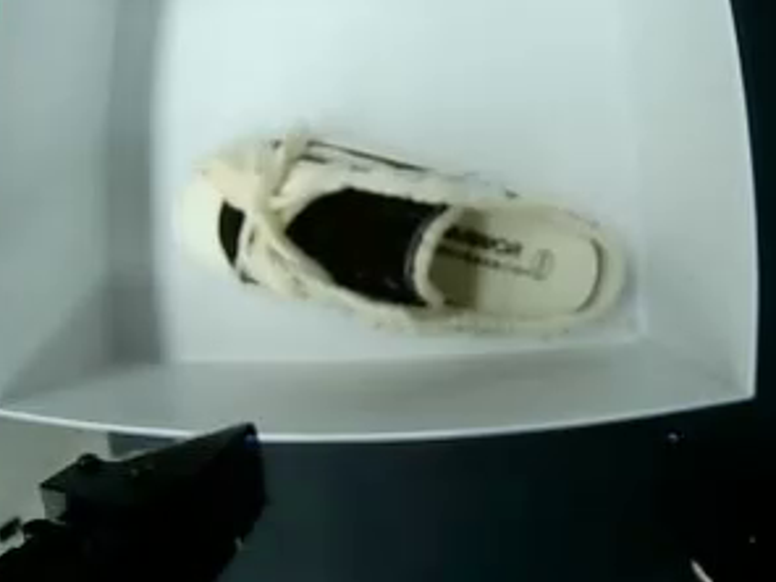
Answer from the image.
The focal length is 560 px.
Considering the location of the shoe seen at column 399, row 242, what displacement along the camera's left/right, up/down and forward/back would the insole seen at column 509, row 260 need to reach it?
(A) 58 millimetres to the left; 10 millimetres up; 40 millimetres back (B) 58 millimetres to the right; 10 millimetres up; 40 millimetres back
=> A
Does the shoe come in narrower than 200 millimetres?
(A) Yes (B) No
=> A
